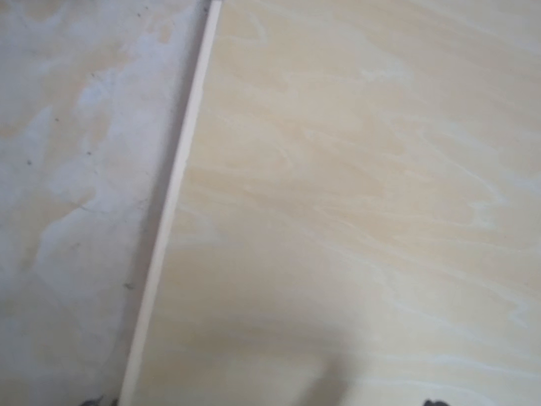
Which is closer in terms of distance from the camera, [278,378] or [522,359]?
[278,378]

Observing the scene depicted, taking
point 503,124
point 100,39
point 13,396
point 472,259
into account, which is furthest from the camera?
point 503,124

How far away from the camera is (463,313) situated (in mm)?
135

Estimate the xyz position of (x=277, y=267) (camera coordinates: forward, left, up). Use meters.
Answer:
(0.110, -0.002, -0.021)

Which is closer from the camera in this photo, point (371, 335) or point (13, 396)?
point (13, 396)

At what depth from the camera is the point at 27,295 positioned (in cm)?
8.5

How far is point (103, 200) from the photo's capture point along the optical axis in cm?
9.5

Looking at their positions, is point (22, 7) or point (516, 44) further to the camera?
point (516, 44)

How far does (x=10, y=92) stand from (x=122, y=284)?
0.060 m

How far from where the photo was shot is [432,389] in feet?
0.406

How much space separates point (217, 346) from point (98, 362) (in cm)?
3.3

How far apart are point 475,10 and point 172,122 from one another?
155mm

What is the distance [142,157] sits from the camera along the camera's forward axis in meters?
0.101

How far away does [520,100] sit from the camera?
0.554ft

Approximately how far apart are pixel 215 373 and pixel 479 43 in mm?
177

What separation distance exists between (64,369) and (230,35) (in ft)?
0.359

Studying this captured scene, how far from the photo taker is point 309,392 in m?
0.106

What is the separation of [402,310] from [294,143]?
7.0 centimetres

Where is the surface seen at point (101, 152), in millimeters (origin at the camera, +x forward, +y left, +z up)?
(97, 50, 13)

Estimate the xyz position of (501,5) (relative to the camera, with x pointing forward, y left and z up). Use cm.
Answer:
(17.5, -11.3, 9.0)

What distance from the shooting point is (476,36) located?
0.543 feet

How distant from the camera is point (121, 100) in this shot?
0.102m

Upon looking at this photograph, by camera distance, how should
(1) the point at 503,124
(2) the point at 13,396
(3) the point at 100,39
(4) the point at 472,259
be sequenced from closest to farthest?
1. (2) the point at 13,396
2. (3) the point at 100,39
3. (4) the point at 472,259
4. (1) the point at 503,124
